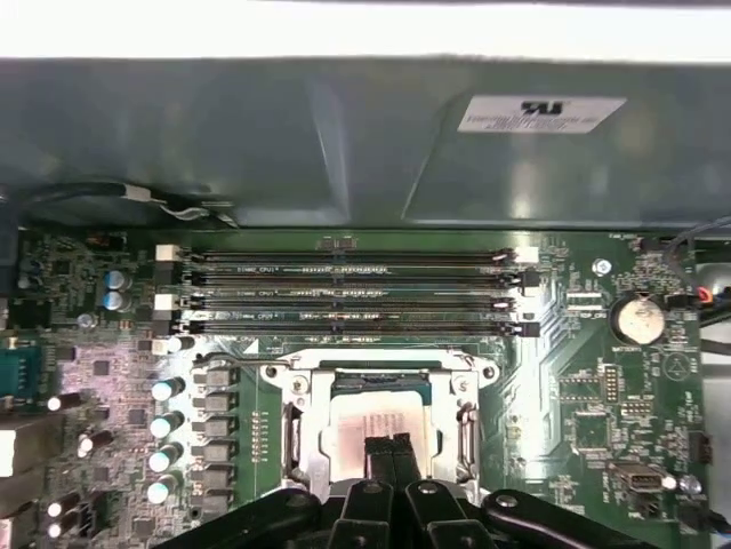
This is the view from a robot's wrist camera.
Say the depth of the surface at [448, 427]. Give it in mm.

189mm

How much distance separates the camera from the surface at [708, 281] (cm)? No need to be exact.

22cm

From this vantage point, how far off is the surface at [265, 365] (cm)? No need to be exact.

20cm

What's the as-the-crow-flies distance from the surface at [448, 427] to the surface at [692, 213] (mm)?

129mm

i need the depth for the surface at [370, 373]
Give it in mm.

194mm

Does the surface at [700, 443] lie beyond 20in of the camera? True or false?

false

